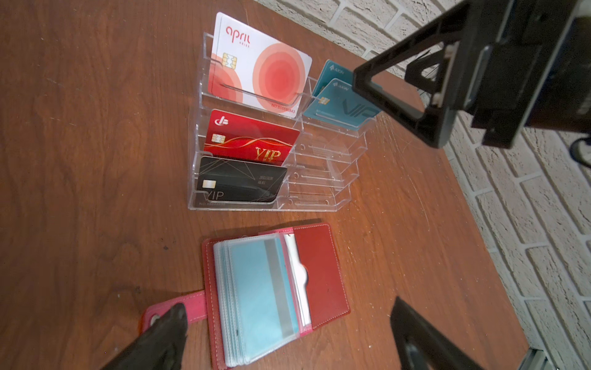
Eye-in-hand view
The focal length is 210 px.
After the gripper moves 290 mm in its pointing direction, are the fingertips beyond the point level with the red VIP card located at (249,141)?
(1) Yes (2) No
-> 1
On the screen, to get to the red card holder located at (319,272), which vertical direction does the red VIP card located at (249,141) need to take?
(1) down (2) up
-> 1
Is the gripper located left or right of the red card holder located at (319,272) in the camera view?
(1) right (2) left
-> 2
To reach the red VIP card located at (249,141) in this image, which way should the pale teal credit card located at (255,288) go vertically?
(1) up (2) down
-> 1
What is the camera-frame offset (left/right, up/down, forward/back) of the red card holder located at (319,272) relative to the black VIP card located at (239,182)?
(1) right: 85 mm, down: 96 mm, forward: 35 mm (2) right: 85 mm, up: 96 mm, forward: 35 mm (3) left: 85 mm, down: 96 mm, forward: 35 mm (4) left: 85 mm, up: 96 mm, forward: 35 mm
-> 1
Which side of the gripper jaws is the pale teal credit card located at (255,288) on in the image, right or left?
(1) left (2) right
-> 1
